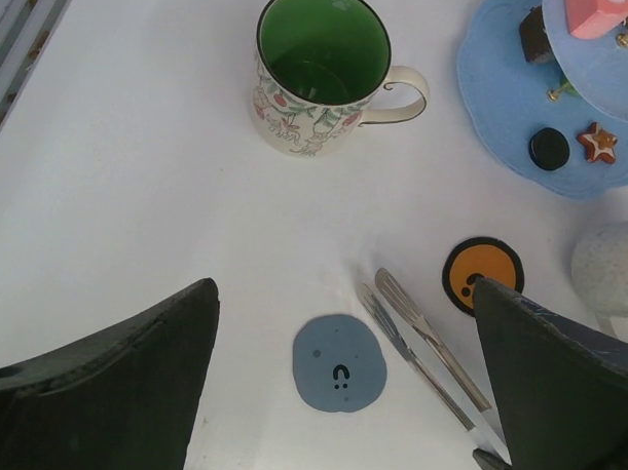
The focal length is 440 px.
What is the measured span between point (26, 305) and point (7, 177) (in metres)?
0.105

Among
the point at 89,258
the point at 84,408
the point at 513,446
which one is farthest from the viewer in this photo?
the point at 89,258

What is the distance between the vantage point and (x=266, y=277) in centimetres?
39.4

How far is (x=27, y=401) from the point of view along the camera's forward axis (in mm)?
64

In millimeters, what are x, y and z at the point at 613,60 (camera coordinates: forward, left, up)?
(380, -274, 161)

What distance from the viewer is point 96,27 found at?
411 millimetres

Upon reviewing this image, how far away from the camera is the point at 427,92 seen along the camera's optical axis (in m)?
0.365

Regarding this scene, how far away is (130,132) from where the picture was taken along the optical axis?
1.308 feet

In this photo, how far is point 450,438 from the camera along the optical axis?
0.394 metres

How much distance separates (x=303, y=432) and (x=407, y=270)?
172 mm

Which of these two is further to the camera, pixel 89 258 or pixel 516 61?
pixel 516 61

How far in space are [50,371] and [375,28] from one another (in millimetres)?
334

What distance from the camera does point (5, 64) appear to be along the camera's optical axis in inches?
16.29

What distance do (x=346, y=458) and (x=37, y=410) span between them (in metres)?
0.358

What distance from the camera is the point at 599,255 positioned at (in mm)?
396

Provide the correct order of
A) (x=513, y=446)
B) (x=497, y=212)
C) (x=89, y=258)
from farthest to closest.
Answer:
(x=497, y=212)
(x=89, y=258)
(x=513, y=446)

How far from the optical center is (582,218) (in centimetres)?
46.5

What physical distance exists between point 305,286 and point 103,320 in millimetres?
165

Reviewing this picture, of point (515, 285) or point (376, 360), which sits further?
point (515, 285)

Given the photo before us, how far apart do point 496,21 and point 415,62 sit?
0.115 meters

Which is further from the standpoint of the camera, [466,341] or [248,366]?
[466,341]

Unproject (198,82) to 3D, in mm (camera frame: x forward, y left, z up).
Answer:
(418, 105, 141)

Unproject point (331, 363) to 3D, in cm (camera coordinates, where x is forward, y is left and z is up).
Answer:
(38.8, -1.6, -11.3)
